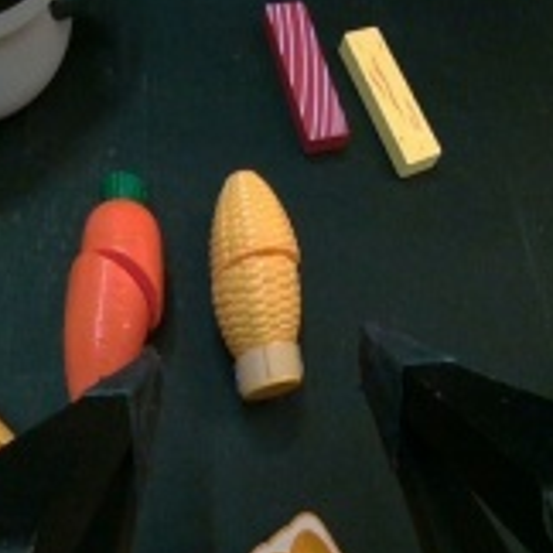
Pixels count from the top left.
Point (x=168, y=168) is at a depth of 263 mm.
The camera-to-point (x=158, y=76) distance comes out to 281 mm.
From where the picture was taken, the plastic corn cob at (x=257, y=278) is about 214 mm away.
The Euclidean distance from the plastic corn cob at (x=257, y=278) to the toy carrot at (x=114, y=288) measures 56 mm.
